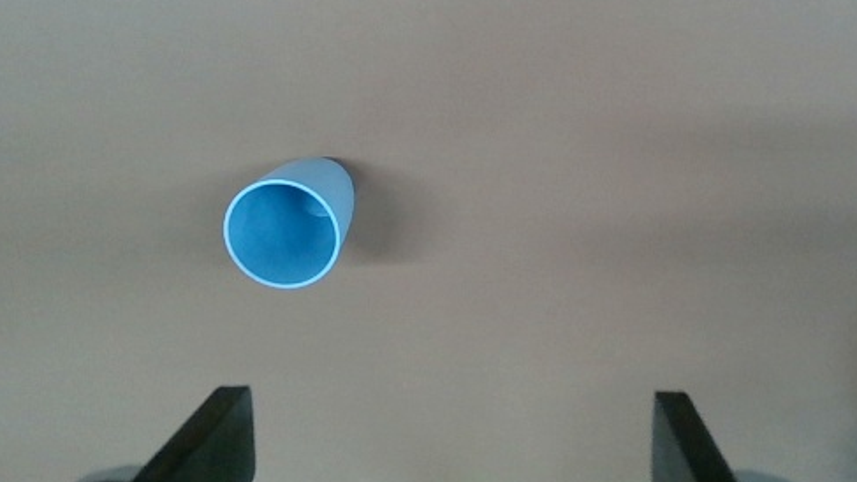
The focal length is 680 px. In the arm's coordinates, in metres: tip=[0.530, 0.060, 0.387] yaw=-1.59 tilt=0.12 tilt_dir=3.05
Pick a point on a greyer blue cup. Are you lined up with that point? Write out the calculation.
Greyer blue cup: pixel (285, 222)
Going straight down, the gripper lands at: (489, 120)
Gap right in the picture ~ -0.162 m
Gap up in the picture ~ -0.075 m
Picture right, in the arm's axes = (cos(yaw), sin(yaw)) = (cos(-1.59), sin(-1.59)) = (-0.019, -1.000)
Picture up, in the arm's axes = (-sin(yaw), cos(yaw)) = (1.000, -0.019)
Move = gap right * picture right + gap up * picture up = -0.162 * (-0.019, -1.000) + (-0.075) * (1.000, -0.019) = (-0.072, 0.163) m
Goal = tip + move = (0.530, 0.060) + (-0.072, 0.163) = (0.458, 0.223) m
Length of the move = sqrt((-0.072)**2 + 0.163**2) = 0.178 m
Lined up (within 0.02 m)? 0.178 >= 0.02, so no
